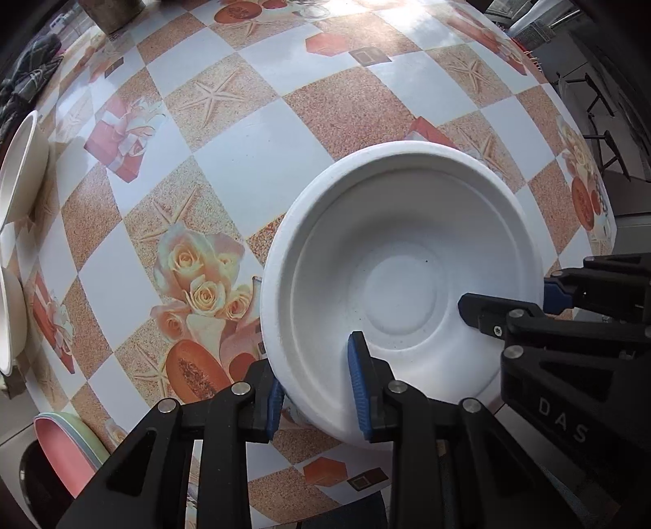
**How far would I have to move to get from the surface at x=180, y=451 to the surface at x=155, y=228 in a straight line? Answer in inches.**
5.8 in.

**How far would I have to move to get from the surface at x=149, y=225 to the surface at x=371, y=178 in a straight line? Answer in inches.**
6.0 in.

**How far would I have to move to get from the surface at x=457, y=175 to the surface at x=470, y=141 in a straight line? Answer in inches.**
3.2 in.

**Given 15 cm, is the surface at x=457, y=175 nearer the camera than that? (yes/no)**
Yes.

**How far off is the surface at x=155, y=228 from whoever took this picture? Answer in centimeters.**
14.9 cm.

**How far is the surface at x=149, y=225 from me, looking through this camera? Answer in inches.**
5.9 in.

